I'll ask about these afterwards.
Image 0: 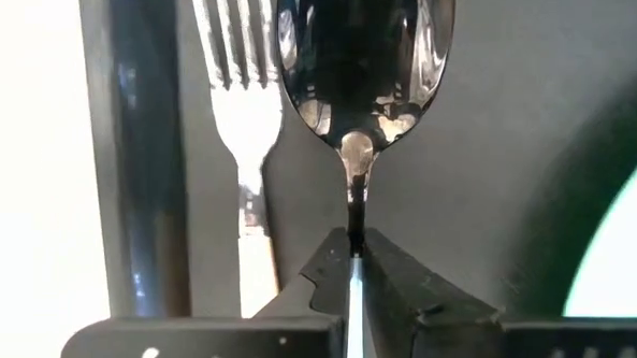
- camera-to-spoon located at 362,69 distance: 3.6 in.
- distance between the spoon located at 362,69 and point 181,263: 4.1 in.
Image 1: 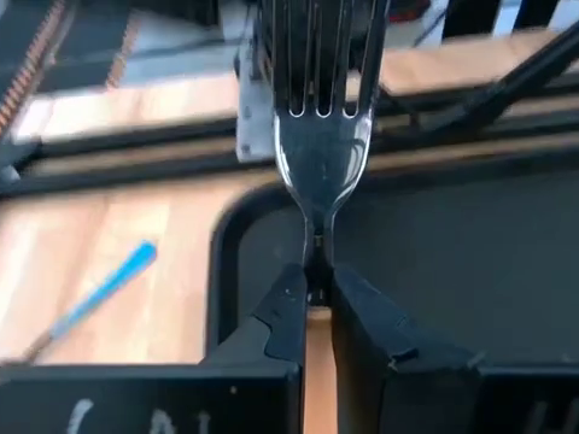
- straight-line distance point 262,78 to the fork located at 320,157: 12.2 in.
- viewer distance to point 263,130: 14.5 in.
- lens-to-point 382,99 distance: 14.8 in.
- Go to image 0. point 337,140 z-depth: 3.8 in.
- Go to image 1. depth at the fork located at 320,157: 4.1 in.
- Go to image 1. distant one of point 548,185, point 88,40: Point 88,40.
